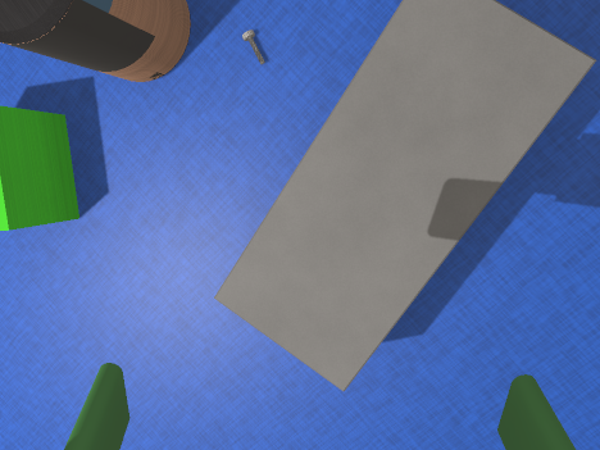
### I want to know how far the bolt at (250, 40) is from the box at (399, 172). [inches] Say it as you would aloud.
five inches

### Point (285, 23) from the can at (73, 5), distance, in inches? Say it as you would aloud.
five inches

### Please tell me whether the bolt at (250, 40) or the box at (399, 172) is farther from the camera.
the bolt

